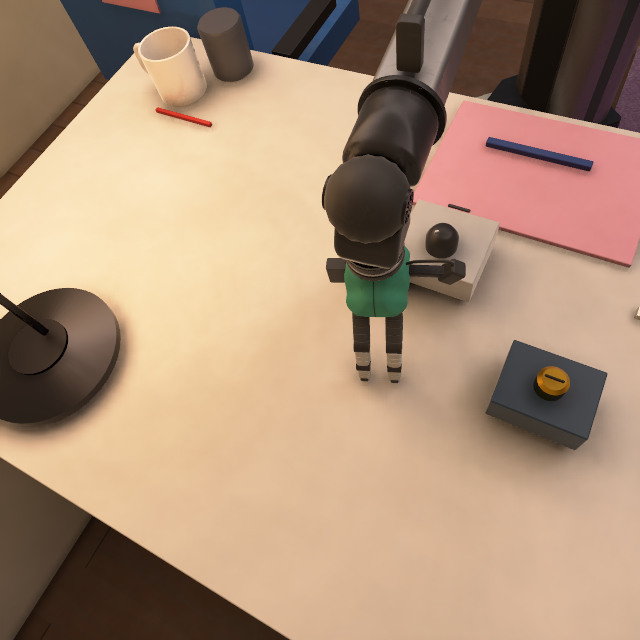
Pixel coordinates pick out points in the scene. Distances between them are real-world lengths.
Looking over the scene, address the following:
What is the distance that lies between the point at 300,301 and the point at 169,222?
0.263 m

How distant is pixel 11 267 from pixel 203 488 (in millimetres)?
488

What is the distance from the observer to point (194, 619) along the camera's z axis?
1.258 meters

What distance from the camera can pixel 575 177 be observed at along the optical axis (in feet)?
2.420

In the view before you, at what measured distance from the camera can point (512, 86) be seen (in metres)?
1.714

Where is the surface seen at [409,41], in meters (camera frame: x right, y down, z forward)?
(0.075, -0.235, 0.443)

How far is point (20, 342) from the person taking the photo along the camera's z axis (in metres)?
0.699

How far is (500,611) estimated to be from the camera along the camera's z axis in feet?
1.698

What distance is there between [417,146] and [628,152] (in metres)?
0.479

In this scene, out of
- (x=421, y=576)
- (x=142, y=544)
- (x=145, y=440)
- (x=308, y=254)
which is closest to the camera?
(x=421, y=576)

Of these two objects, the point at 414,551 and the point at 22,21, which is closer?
the point at 414,551

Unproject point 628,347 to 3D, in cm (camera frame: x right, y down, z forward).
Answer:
(36.6, 3.3, 62.2)

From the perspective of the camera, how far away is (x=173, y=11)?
1.069 metres

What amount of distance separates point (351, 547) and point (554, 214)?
504mm

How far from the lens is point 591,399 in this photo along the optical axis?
54.5 centimetres

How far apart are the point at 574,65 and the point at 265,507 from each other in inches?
55.67

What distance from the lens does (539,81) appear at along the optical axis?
5.123 feet

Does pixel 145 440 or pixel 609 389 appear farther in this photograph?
pixel 145 440

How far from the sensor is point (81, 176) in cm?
89.2

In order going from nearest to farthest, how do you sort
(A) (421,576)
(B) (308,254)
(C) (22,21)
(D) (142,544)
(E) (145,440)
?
(A) (421,576) → (D) (142,544) → (E) (145,440) → (B) (308,254) → (C) (22,21)

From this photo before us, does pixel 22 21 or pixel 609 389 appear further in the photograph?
pixel 22 21

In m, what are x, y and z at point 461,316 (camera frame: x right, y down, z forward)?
(0.181, -0.004, 0.671)

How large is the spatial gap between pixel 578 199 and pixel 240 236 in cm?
47.9
